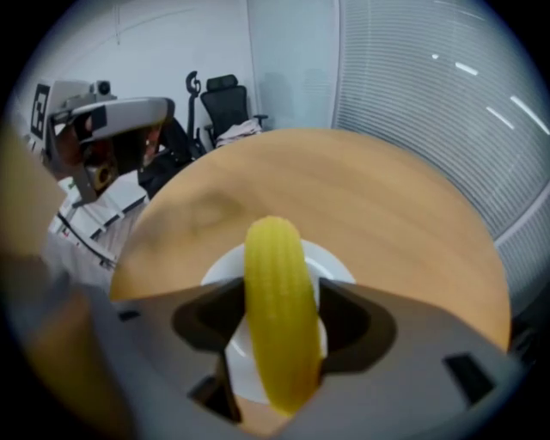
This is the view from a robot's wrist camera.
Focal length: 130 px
Out of the plate near (222, 268) and pixel (204, 132), the one further from the camera is pixel (204, 132).
Looking at pixel (340, 111) and the corn cob near (278, 308), what sits nearer the lens is the corn cob near (278, 308).
Between pixel (245, 104) and pixel (302, 196), the lens is nearest to pixel (302, 196).
The camera sees pixel (205, 144) at a depth of 127 cm.
Pixel (223, 168) lies at roughly 27 cm from the camera.
Looking through the camera, pixel (195, 147) is about 94 cm away.
Measured point to point, pixel (223, 168) and pixel (205, 144) are 143 cm apart.
